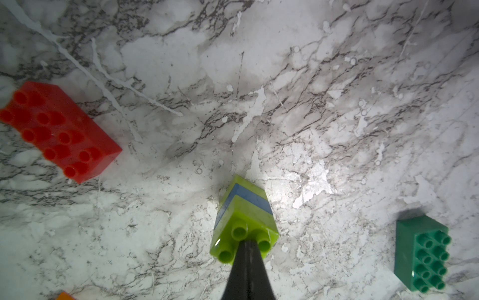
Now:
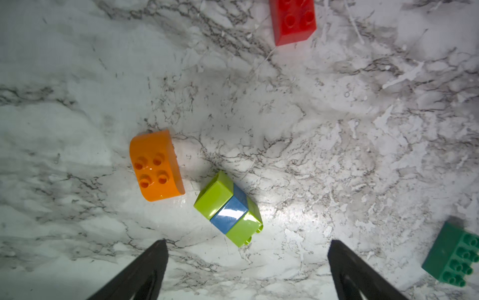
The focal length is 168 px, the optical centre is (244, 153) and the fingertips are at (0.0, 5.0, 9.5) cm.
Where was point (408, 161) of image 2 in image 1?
[311, 190]
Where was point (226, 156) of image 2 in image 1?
[126, 283]
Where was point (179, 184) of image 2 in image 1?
out of view
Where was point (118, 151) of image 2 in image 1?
out of view
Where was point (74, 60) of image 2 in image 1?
out of view
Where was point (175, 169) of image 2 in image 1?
out of view
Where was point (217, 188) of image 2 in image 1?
out of view
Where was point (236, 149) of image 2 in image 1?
[130, 274]
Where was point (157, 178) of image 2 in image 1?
out of view
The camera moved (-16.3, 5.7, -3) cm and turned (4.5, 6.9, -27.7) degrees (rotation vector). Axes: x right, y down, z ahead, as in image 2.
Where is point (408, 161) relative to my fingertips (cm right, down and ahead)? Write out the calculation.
In image 1: (311, 190)
Lens distortion: small
Corrected for the turn = (311, 190) rotated by (-4.5, -6.9, 27.7) degrees = (263, 224)
Parallax in x = 263 - 408 = -145 px
Pixels from centre = 263 - 244 = 19 px
Depth = (focal length · move right - pixels from centre · move ahead) / parallax = (168 · (-16.3) - 19 · (-3)) / (-145) = (-2738.4 - (-57)) / (-145) = -2681.4 / (-145) = 18.5 cm
Right of the camera = (x - centre x) · depth / focal length = (408 - 244) · 18.5 / 168 = 18.1 cm
Down from the camera = (y - centre y) · depth / focal length = (161 - 153) · 18.5 / 168 = 0.9 cm
From the fingertips = (right, down, depth) - fingertips = (18.1, 0.9, 18.5) - (0.0, 5.0, 9.5) = (18.1, -4.1, 9.0) cm
Between the fingers? no
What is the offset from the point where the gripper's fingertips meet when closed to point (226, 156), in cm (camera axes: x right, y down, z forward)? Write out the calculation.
In image 1: (126, 283)
Lens distortion: small
Corrected for the turn = (126, 283) rotated by (-4.5, -6.9, 27.7) degrees = (23, 233)
Parallax in x = 23 - 226 = -203 px
Pixels from centre = 23 - 244 = -221 px
Depth = (focal length · move right - pixels from centre · move ahead) / parallax = (168 · (-16.3) - (-221) · (-3)) / (-203) = (-2738.4 - 663) / (-203) = -3401.4 / (-203) = 16.8 cm
Right of the camera = (x - centre x) · depth / focal length = (226 - 244) · 16.8 / 168 = -1.8 cm
Down from the camera = (y - centre y) · depth / focal length = (156 - 153) · 16.8 / 168 = 0.3 cm
From the fingertips = (right, down, depth) - fingertips = (-1.8, 0.3, 16.8) - (0.0, 5.0, 9.5) = (-1.8, -4.7, 7.3) cm
Between the fingers? no
